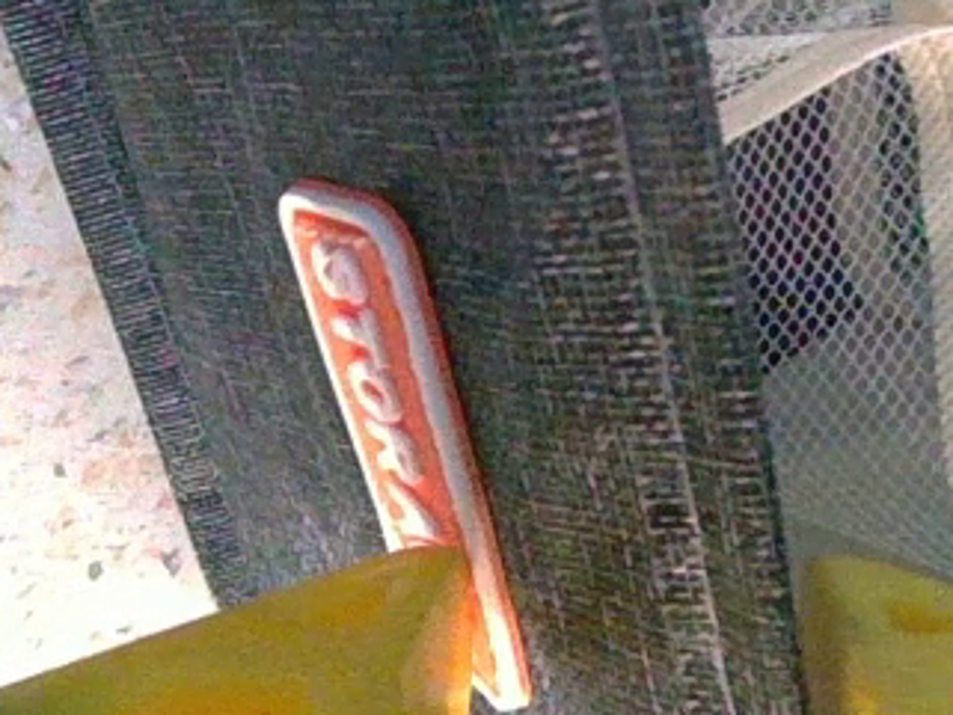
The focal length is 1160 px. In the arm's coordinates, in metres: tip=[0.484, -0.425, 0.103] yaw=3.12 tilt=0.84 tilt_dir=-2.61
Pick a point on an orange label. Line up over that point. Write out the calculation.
Orange label: pixel (378, 399)
Spot straight below the gripper: (630, 612)
Offset right in the picture ~ -0.012 m
Offset up in the picture ~ 0.016 m
Picture right, in the arm's axes = (cos(yaw), sin(yaw)) = (cos(3.12), sin(3.12)) = (-1.000, 0.022)
Picture up, in the arm's axes = (-sin(yaw), cos(yaw)) = (-0.022, -1.000)
Move = offset right * picture right + offset up * picture up = -0.012 * (-1.000, 0.022) + 0.016 * (-0.022, -1.000) = (0.012, -0.016) m
New position = tip + move = (0.484, -0.425) + (0.012, -0.016) = (0.496, -0.441) m
Distance to move = sqrt(0.012**2 + (-0.016)**2) = 0.02000 m
Lined up to begin with (within 0.02 m)? 0.02000 >= 0.02, so no
